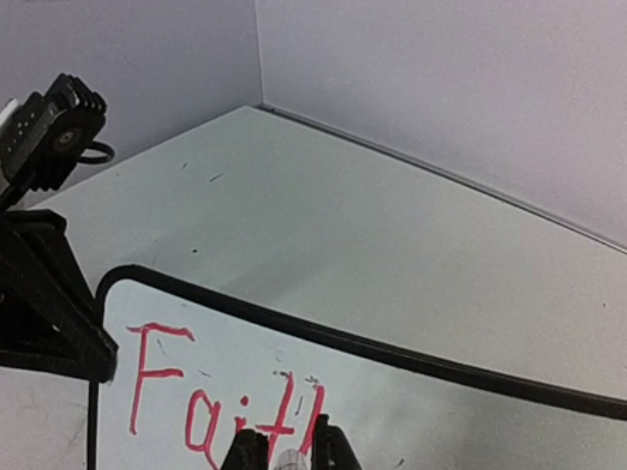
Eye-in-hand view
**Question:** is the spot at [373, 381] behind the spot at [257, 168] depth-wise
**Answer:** No.

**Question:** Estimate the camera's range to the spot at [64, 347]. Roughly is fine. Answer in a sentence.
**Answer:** The estimated depth of the spot at [64, 347] from the camera is 196 millimeters.

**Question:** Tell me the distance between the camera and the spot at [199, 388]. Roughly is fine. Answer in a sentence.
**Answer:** The z-distance from the camera to the spot at [199, 388] is 177 millimeters.

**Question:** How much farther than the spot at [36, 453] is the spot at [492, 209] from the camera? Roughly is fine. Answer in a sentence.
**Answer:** Seen from the camera, the spot at [492, 209] lies further off than the spot at [36, 453] by about 241 millimeters.

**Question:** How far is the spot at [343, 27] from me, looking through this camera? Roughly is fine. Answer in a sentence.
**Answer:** The distance between the lens and the spot at [343, 27] is 646 millimeters.

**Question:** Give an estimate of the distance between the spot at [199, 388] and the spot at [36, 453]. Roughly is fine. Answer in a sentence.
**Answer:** The 3D distance between the spot at [199, 388] and the spot at [36, 453] comes to 250 millimeters.

